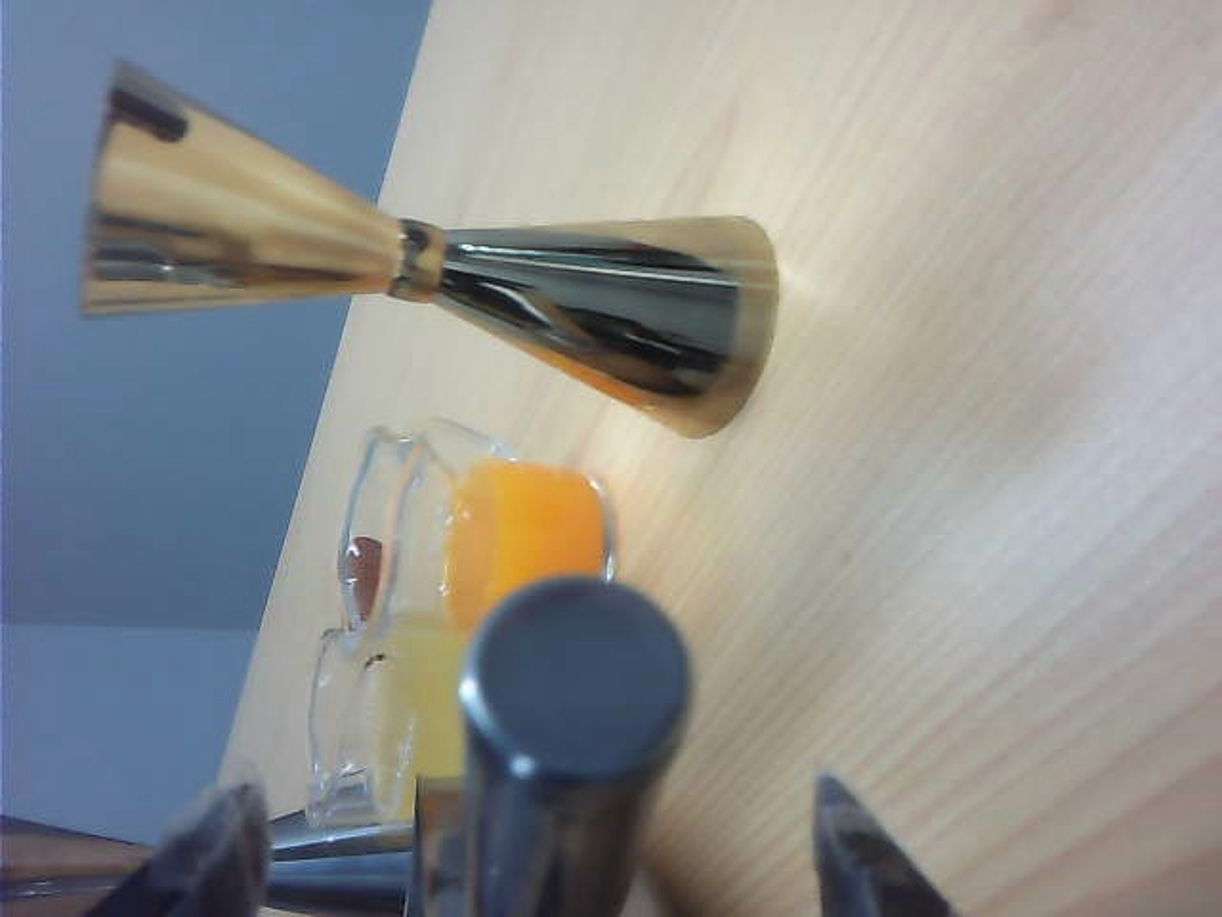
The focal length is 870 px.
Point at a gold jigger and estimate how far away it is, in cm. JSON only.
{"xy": [655, 310], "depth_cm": 18.0}
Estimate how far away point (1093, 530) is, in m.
0.117
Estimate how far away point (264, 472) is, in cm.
232.6
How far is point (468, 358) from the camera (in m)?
0.373
